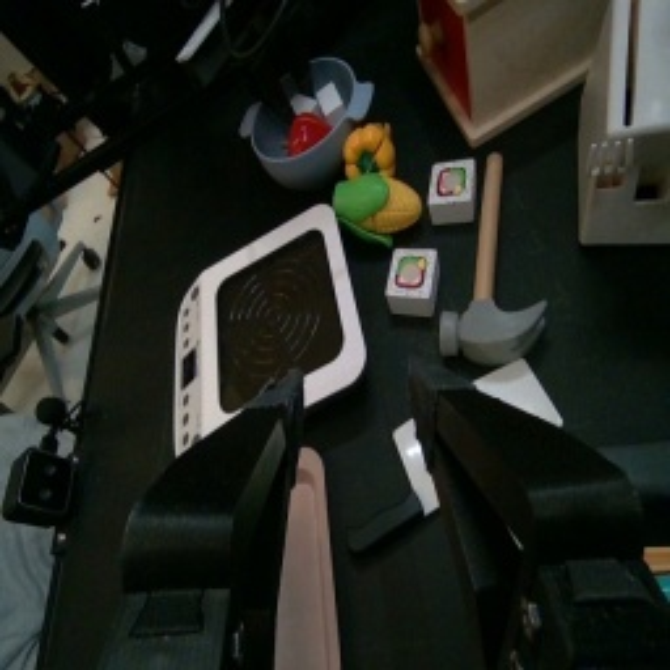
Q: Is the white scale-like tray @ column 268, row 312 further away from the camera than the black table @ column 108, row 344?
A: no
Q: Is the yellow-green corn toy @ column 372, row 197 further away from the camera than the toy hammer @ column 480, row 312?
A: yes
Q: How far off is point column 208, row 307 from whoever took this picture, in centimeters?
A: ~39.3 centimeters
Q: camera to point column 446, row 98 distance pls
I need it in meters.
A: ~0.425 meters
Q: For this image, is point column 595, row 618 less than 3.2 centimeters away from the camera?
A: no
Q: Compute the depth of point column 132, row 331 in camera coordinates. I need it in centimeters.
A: ~48.7 centimeters
